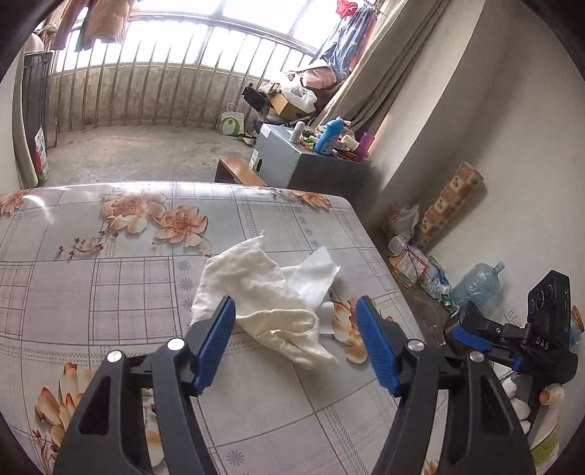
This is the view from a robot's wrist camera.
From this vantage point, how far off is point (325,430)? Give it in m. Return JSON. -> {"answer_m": 0.155}
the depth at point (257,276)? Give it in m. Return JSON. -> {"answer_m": 0.235}
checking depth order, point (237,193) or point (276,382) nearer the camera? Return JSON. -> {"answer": "point (276,382)"}
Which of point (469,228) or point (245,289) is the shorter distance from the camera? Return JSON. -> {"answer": "point (245,289)"}
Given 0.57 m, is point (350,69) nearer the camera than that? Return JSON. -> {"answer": false}
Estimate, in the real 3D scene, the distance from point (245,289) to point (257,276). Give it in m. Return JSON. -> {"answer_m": 0.019}
